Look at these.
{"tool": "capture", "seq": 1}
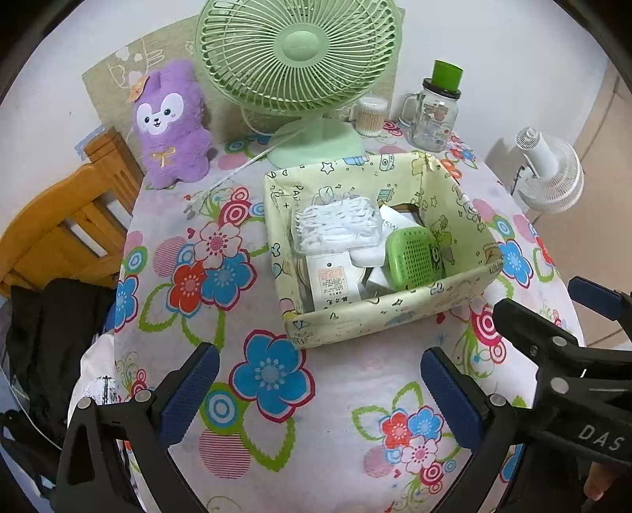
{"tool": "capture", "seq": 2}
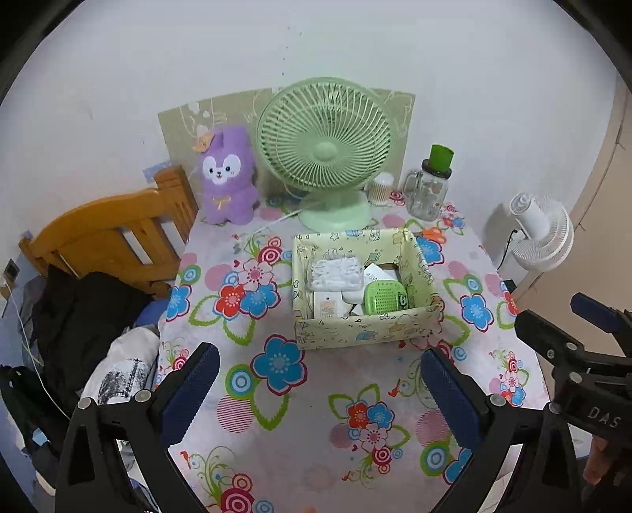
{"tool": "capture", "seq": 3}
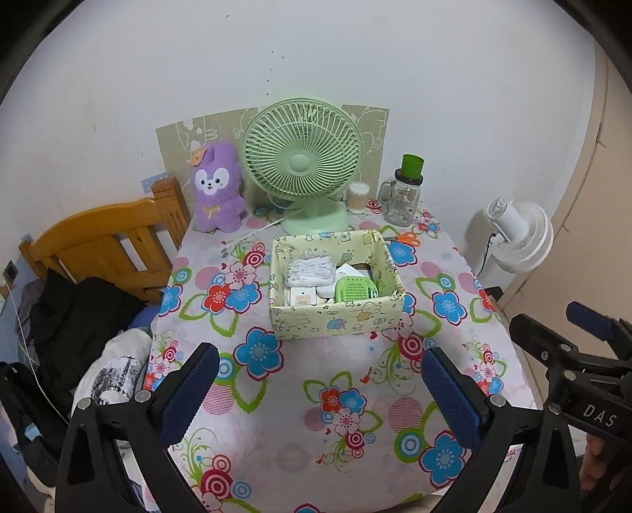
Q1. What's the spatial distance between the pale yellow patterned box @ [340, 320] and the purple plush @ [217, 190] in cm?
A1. Around 41.2cm

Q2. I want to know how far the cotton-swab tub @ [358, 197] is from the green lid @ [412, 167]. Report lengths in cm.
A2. Around 16.9cm

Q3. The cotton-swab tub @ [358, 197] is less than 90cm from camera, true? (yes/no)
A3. Yes

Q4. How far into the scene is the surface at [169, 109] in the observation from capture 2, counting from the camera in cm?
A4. Around 37.3cm

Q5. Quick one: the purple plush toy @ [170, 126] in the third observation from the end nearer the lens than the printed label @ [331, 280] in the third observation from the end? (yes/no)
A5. No

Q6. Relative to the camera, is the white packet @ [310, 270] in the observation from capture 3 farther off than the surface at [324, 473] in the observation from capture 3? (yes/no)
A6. Yes

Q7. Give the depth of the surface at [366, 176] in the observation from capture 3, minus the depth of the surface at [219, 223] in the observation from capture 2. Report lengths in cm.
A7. 10.4cm

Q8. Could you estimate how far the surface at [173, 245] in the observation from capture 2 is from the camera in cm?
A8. Around 67.7cm

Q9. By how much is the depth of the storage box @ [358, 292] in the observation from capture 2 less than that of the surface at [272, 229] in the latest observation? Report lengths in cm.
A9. 22.6cm

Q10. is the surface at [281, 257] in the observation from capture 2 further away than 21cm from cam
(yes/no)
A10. Yes

